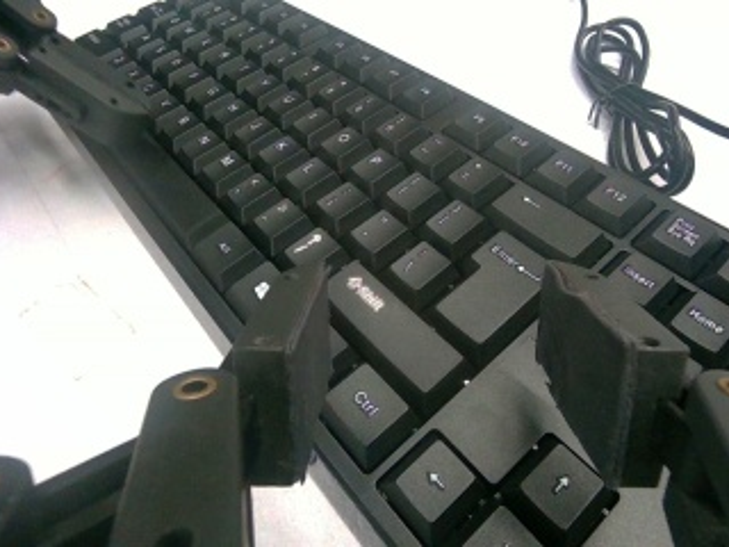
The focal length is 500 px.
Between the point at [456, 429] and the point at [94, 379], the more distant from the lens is the point at [94, 379].
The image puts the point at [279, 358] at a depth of 7 centimeters.
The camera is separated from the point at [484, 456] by 11 centimeters.
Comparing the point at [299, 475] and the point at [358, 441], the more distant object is the point at [358, 441].
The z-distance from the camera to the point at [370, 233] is 15 centimeters.
